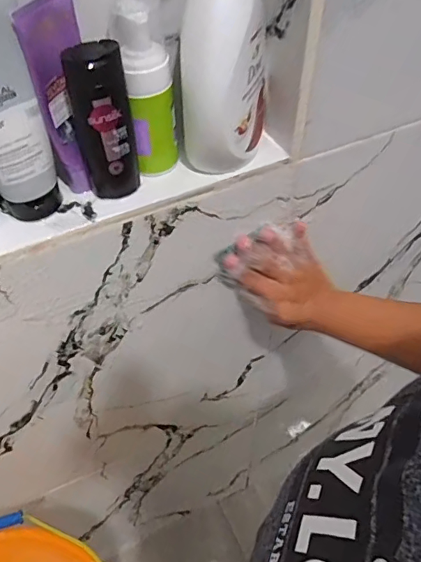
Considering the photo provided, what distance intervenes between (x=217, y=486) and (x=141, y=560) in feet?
0.792

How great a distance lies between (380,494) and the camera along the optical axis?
0.254 metres

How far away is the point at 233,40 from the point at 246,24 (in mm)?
15

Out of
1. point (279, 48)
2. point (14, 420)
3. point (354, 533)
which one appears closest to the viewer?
point (354, 533)

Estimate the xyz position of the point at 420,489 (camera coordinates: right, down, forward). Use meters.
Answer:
(0.100, 0.100, 0.243)

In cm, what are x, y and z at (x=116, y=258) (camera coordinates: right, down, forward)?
(-9.1, -2.1, 44.9)

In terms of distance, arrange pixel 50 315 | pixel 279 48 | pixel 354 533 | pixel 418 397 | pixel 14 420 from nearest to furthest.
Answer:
pixel 354 533 < pixel 418 397 < pixel 279 48 < pixel 50 315 < pixel 14 420

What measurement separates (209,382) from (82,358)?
25.3 centimetres

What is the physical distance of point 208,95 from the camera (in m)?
0.380

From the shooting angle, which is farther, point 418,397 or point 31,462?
point 31,462

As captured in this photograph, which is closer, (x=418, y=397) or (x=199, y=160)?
(x=418, y=397)

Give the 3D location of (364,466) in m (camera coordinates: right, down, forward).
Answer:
(0.082, 0.100, 0.272)

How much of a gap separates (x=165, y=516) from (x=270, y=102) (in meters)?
1.019

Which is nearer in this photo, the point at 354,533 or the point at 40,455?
the point at 354,533

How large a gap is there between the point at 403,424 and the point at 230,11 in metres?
0.300

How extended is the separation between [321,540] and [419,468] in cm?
6.2

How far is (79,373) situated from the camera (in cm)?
55.3

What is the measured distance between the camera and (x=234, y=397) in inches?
31.86

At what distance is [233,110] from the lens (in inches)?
15.50

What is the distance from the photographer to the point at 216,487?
1185 mm

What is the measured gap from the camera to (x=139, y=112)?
38.9 cm

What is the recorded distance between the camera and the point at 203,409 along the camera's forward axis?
78.8 cm

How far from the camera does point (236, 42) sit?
0.364 meters
